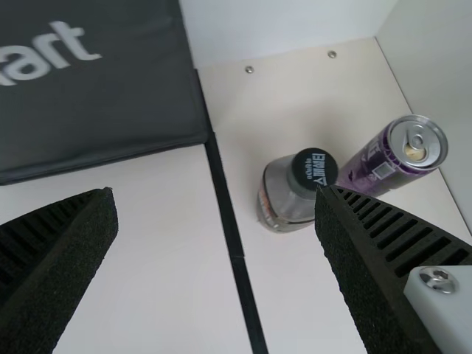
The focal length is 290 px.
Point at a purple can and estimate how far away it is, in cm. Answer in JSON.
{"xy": [408, 149], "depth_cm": 25.8}
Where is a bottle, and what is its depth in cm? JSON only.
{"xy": [292, 177], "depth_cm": 23.3}
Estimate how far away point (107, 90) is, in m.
0.272
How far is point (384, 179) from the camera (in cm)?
28.2
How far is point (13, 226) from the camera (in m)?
0.083
